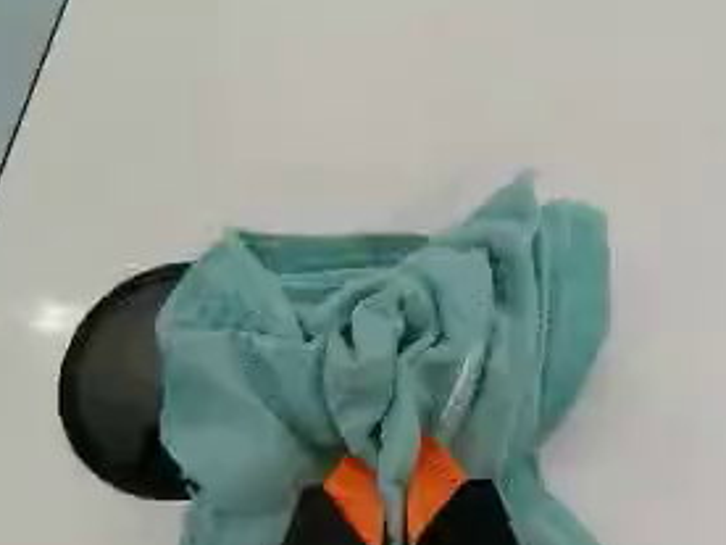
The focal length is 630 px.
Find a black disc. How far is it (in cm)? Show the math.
Position in the image: (111, 364)
Edge pixels: (121, 283), (124, 491)
Apparent size = √((124 - 121)² + (491 - 283)²) = 208 px
True size ≈ 7.8 cm
Distance from the camera = focal length × true size / apparent size = 630 × 7.8 / 208 = 23.6 cm
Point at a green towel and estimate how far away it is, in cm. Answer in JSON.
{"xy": [309, 346], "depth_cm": 17.1}
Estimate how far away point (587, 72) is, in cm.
25.8
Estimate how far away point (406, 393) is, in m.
0.160
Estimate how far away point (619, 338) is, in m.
0.227
